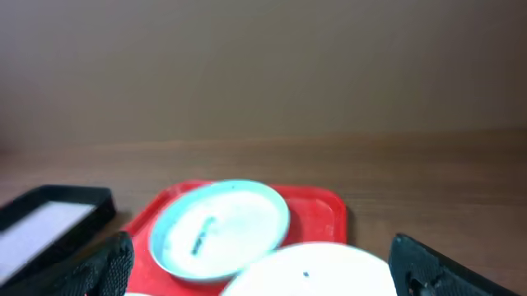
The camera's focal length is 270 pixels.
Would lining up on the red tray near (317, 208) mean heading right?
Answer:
yes
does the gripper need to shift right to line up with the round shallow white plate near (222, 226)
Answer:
no
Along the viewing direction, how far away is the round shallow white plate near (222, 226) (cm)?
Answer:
38.0
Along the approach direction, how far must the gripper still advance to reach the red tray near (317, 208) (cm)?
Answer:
25.0
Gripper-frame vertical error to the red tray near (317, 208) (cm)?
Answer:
17.6 down
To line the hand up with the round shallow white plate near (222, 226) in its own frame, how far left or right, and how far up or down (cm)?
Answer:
5.6 to the left; 19.0 down
